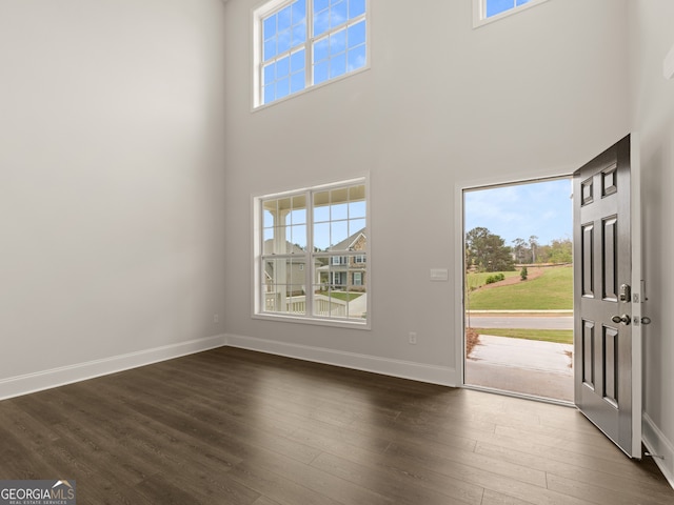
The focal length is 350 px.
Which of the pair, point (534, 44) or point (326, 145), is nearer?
point (534, 44)

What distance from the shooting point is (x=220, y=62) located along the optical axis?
5629 mm

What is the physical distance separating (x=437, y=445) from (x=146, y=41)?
18.7ft

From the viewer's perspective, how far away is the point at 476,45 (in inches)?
139

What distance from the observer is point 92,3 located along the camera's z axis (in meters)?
4.09

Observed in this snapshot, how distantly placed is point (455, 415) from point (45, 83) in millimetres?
5201

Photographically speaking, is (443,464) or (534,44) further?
(534,44)

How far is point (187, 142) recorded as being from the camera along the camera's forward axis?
5109mm

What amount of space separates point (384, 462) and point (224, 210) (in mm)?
4497

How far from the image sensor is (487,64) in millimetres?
3479

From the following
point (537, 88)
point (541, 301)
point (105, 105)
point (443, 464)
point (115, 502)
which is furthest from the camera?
point (541, 301)

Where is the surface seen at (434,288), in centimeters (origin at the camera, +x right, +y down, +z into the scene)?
(104, 39, 373)

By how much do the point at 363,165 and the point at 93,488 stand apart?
146 inches

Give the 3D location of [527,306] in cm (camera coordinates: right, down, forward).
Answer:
(433, 123, 794)

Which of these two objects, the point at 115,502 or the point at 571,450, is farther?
the point at 571,450

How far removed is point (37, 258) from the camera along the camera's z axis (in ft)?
11.9

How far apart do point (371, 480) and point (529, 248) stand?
7.19m

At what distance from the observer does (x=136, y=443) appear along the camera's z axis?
2.47 m

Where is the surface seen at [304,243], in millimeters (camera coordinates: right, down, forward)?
(-457, -127, 4969)

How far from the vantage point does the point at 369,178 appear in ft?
13.8

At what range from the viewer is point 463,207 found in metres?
3.60

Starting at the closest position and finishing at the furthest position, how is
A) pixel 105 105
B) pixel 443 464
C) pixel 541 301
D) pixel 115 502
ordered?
pixel 115 502 < pixel 443 464 < pixel 105 105 < pixel 541 301

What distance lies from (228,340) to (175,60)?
4.20 metres
